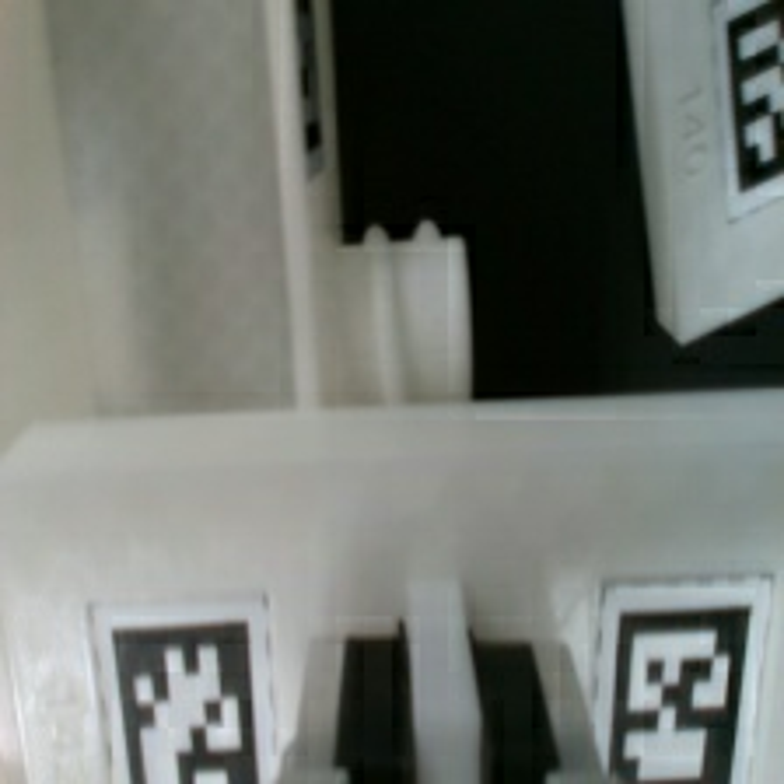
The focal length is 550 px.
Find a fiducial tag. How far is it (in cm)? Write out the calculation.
Position in the image: (176, 701)
Edges: (106, 695), (267, 689)
Size in pixels = sqrt((267 - 106)**2 + (695 - 689)**2) = 161 px
Actual size ~ 2.2 cm
Depth = focal length * actual size / size in pixels = 550 * 2.2 / 161 = 7.5 cm
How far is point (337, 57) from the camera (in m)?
0.12
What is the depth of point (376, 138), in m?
0.12
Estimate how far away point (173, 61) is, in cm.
12.2
